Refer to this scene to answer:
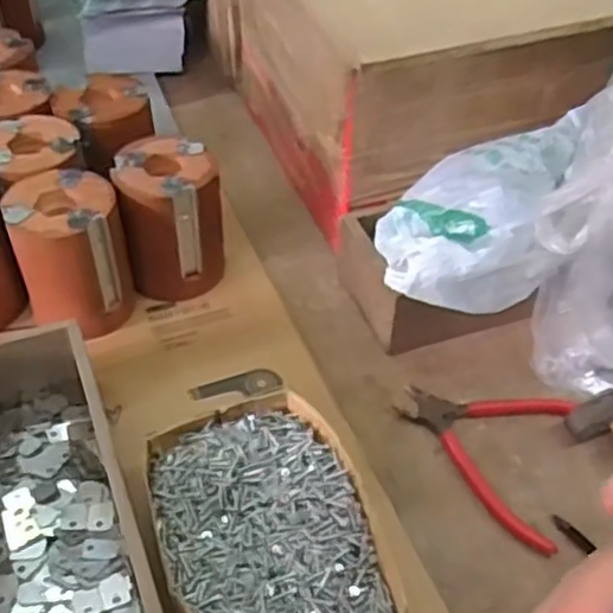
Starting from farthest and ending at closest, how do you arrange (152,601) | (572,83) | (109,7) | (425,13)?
(109,7) → (572,83) → (425,13) → (152,601)

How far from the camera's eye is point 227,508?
440 mm

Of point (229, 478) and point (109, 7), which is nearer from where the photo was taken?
point (229, 478)

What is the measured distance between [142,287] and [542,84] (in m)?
0.343

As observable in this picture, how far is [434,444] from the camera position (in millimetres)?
536

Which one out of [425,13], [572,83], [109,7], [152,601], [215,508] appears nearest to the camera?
[152,601]

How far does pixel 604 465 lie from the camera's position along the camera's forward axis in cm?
53.4

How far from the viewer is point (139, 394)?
1.802ft

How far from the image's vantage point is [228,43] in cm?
86.1

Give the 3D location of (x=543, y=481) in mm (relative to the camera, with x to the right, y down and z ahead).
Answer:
(161, 120, 527)

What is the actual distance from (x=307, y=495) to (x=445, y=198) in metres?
0.243

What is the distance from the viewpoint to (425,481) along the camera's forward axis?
51.3 cm

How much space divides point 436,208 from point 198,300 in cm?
20.0

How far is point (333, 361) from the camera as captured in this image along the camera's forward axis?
1.955 ft

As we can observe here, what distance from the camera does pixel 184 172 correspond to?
0.593 meters

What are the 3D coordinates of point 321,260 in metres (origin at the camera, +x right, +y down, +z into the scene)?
(0.013, -0.038, 0.688)

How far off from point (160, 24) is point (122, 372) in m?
0.457

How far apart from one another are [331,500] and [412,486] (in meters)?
0.094

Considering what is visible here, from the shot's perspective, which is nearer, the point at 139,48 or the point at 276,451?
the point at 276,451

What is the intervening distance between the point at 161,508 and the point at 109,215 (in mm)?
221

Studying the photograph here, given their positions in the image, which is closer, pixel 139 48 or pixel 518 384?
pixel 518 384

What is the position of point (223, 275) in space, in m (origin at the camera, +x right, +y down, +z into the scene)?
(-0.068, -0.023, 0.645)

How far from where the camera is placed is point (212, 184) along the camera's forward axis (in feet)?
1.964
